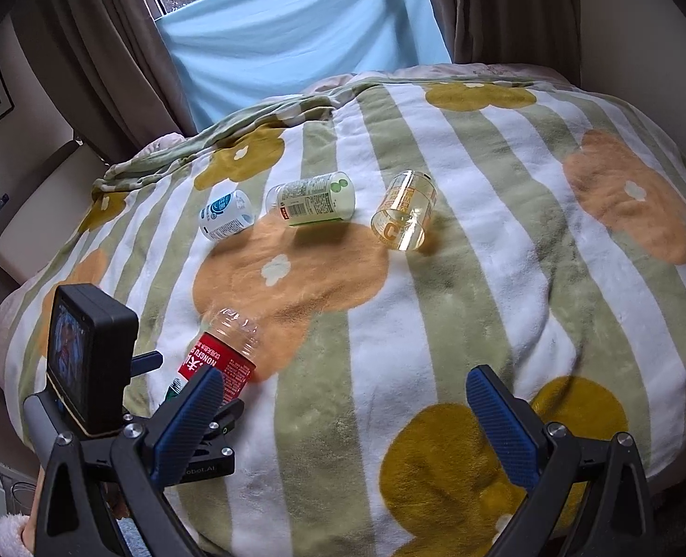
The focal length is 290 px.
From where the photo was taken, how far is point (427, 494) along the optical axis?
0.565ft

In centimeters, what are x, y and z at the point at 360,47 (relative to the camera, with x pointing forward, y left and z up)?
(84.3, -6.8, 89.4)

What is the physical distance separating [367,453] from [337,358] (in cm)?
9.1

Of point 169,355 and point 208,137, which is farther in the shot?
point 208,137

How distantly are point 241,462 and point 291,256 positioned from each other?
0.249m

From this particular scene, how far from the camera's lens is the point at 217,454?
0.147 metres

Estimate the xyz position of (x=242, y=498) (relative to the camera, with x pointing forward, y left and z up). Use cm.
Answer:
(19.6, 9.4, -20.3)

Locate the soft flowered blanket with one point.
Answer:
(484, 295)

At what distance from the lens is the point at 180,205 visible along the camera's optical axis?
1.811 feet

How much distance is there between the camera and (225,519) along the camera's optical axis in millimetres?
186

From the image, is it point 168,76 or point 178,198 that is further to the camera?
point 168,76

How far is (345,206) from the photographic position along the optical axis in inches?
13.71

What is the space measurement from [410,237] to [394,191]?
0.175 ft

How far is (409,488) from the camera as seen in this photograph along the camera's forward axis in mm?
178

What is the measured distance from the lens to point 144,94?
706 mm

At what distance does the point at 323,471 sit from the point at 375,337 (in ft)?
0.420

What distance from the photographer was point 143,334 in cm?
35.8

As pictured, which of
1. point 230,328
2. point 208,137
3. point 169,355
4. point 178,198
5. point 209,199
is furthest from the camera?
point 208,137
